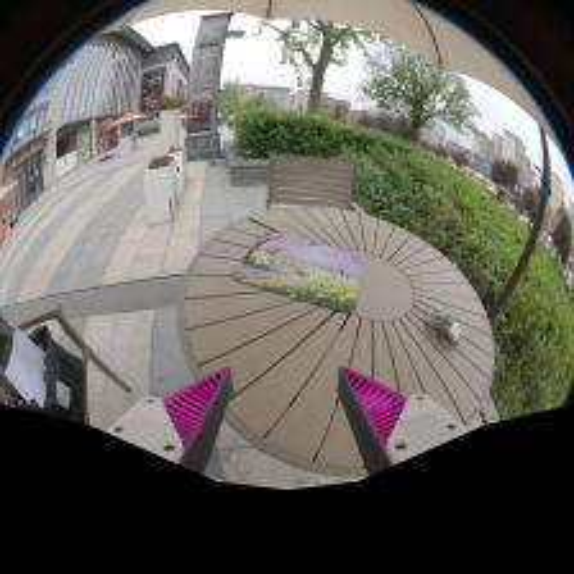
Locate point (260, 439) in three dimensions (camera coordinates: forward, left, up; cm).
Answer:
(25.0, 3.7, -20.7)

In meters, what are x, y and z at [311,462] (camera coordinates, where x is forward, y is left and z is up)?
(0.228, -0.032, -0.235)

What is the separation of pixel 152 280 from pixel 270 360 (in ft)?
5.18

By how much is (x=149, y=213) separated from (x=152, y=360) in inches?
67.16

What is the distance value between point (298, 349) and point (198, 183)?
365.9 centimetres

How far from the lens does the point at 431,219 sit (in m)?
1.84

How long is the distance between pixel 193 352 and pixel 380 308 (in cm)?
38.1

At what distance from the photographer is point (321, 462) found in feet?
0.75

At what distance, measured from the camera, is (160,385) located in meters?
1.00

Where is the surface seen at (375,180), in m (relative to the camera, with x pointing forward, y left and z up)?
(2.383, -1.079, 1.294)

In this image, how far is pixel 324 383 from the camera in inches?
12.78

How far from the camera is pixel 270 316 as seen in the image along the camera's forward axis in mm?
413

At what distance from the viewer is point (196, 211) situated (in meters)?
2.39

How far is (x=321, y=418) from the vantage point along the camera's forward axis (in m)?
0.28

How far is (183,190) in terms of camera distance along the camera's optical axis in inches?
112.79

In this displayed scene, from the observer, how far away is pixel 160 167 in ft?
6.12

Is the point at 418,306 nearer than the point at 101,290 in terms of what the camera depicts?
Yes

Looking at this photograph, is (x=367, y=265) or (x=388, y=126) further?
(x=388, y=126)

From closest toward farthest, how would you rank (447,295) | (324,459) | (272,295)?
(324,459), (272,295), (447,295)

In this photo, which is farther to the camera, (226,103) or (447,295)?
(226,103)

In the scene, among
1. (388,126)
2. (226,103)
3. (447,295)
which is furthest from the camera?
(388,126)

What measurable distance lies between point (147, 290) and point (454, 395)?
5.935 ft

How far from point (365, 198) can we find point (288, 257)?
7.899ft
